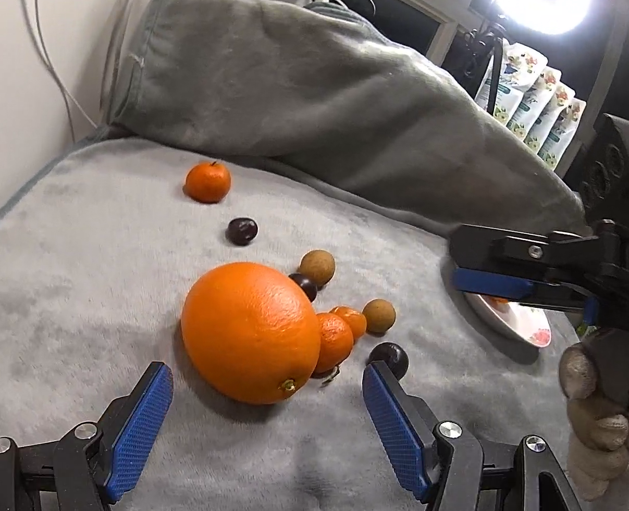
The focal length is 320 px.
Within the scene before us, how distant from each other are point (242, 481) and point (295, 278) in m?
0.14

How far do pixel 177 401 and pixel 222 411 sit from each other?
0.075 ft

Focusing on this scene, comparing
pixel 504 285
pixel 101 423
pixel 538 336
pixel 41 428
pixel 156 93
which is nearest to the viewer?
pixel 101 423

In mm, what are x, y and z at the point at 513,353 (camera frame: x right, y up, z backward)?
(224, -101, -294)

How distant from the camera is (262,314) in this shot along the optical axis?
129mm

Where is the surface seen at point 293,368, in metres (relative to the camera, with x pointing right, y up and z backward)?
(-0.008, -0.047, -0.128)

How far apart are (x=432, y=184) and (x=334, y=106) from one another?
0.561 feet

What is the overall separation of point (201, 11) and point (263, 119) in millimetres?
147

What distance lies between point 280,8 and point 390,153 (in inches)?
8.57

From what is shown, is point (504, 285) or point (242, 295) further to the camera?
point (504, 285)

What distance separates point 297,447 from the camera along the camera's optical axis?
0.14 metres

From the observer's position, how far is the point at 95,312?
14.4 cm

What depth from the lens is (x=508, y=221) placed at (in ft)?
1.51

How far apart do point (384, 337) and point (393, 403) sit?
0.486ft

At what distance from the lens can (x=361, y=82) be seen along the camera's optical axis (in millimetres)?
316

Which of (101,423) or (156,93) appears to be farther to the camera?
(156,93)

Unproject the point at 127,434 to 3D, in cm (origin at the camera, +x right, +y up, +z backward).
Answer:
(-4.7, -4.6, -6.3)

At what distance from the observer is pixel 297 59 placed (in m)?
0.29

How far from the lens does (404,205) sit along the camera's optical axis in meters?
0.43

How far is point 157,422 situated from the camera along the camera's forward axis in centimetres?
8.6

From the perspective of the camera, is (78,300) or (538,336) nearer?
(78,300)

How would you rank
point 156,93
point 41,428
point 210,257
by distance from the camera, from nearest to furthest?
point 41,428 < point 210,257 < point 156,93

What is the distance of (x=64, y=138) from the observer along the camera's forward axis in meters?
0.25
